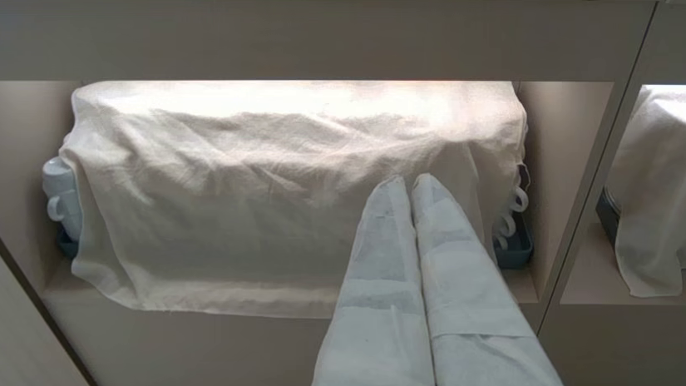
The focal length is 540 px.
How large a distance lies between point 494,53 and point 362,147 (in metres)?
0.31

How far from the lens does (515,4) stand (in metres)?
0.53

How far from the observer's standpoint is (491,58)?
0.57 m

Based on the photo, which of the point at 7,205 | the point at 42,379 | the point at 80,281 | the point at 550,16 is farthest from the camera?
the point at 42,379

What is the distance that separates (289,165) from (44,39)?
1.194ft

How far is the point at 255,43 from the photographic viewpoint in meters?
0.57

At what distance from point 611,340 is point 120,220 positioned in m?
0.84

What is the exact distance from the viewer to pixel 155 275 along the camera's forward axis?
886 millimetres

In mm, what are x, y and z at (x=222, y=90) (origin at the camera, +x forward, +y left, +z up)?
(910, 198, 168)

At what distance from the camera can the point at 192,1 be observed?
21.42 inches

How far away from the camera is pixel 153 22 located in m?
0.56

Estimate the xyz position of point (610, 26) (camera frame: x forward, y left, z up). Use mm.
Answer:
(545, -271, 169)

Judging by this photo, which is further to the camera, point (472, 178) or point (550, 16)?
point (472, 178)

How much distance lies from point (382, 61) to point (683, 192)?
546 millimetres

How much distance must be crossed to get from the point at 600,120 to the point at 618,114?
0.02 meters

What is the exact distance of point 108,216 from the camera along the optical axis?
0.87 metres

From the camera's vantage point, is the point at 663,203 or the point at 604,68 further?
the point at 663,203

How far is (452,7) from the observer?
53.7 cm

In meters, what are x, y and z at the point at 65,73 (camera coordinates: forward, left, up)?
(0.603, 0.301, 0.129)

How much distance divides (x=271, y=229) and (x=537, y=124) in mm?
452

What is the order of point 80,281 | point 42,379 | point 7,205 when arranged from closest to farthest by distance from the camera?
point 7,205 → point 80,281 → point 42,379

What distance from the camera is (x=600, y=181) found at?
0.68 m

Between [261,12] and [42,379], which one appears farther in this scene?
[42,379]
